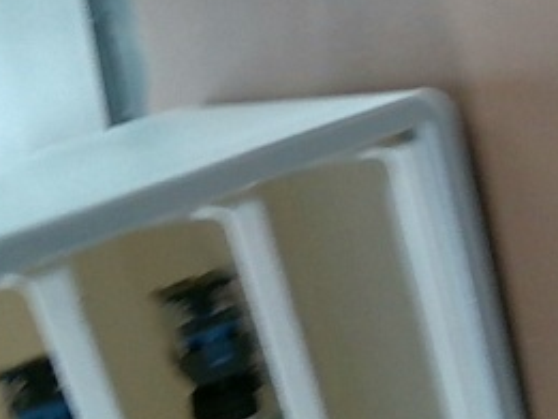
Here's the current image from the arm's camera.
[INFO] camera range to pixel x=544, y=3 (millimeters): 256
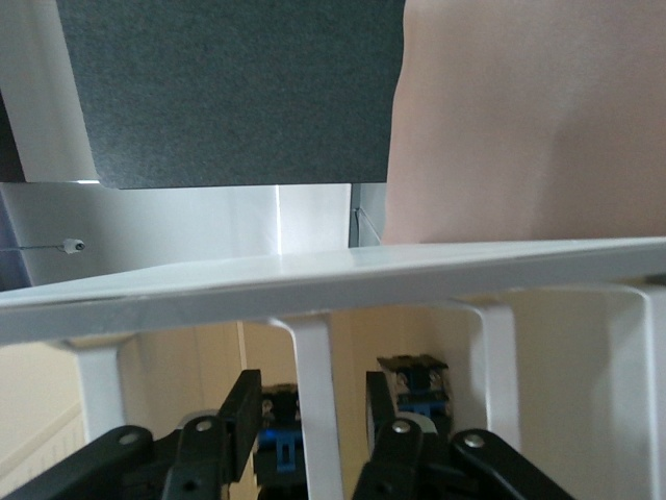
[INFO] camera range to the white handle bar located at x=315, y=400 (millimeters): 139
